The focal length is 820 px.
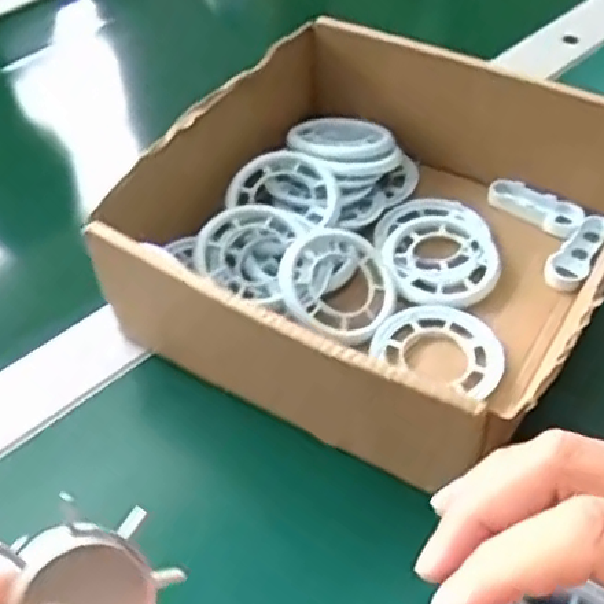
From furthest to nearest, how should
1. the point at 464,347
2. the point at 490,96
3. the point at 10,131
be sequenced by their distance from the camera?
the point at 10,131, the point at 490,96, the point at 464,347

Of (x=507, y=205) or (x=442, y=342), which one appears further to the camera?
(x=507, y=205)

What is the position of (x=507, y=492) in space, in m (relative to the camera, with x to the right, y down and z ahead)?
(0.056, 0.052, 0.224)

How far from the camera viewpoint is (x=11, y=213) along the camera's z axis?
1.124 m

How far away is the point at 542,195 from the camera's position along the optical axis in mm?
432

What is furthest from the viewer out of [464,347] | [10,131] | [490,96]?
[10,131]

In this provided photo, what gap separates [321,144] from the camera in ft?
1.396

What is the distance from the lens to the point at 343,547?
0.357 metres

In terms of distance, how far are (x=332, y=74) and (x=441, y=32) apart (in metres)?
0.711

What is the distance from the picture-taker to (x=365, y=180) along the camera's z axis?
0.427 m

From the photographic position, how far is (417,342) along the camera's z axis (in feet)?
1.254

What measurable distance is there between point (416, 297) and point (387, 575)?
0.424ft

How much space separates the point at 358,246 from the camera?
397 mm

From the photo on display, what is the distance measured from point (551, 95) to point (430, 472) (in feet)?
0.631

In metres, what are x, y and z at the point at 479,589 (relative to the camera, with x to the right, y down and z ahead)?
(0.045, 0.072, 0.206)

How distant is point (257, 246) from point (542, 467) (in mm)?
212

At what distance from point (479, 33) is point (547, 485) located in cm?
95.7

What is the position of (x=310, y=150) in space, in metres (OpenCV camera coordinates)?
(0.005, -0.078, 0.424)

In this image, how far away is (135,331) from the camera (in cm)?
37.8

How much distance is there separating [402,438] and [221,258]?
0.406ft

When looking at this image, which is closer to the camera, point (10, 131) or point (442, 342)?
point (442, 342)

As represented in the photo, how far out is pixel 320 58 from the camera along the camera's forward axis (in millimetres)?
454

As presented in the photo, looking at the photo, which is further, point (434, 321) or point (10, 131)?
point (10, 131)
